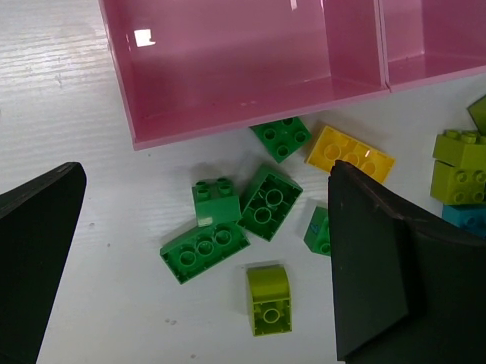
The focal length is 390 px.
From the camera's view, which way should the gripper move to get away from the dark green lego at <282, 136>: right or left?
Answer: left
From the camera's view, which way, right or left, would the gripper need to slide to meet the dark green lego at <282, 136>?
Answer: right
